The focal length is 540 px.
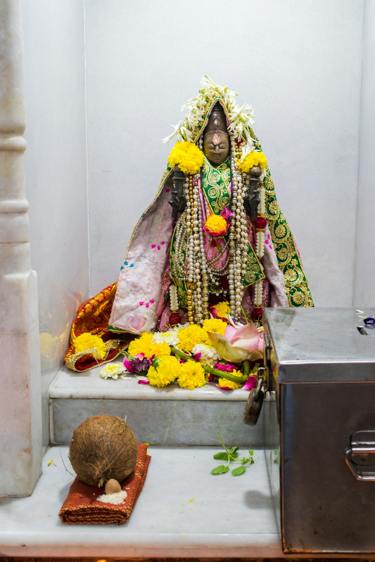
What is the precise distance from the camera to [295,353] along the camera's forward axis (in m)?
1.52

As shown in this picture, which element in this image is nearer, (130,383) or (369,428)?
(369,428)

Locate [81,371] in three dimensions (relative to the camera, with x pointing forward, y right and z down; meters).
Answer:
(2.48, -0.49, 0.42)

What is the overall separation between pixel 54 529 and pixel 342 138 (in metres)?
2.65

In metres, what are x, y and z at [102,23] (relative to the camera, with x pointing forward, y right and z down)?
(3.17, -0.50, -1.51)

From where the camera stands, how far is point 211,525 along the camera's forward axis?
1.70 m

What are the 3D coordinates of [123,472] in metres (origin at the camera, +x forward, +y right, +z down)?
(1.81, -0.21, 0.64)

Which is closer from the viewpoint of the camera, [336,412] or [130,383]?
[336,412]

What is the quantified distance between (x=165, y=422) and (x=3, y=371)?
72 centimetres

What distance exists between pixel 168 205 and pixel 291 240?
2.21 ft

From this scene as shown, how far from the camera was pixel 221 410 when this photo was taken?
222 centimetres

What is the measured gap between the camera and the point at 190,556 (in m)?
1.64

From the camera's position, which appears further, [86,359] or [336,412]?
[86,359]

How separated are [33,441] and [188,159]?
1.45 m

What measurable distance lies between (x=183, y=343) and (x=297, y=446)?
1.11 m

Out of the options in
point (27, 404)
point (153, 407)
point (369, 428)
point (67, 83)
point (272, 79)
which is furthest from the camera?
point (272, 79)

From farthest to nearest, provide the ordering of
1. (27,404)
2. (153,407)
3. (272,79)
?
(272,79) > (153,407) > (27,404)

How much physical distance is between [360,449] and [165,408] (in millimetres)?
957

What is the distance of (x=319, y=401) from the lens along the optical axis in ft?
4.83

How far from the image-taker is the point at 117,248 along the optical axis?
3.41 meters

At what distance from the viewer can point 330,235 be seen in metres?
3.38

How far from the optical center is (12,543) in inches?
65.1

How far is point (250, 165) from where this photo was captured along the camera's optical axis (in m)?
2.60
